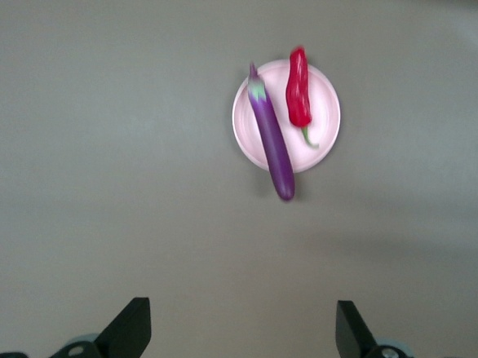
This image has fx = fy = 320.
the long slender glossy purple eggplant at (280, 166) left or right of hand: right
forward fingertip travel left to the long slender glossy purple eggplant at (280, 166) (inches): 15.8
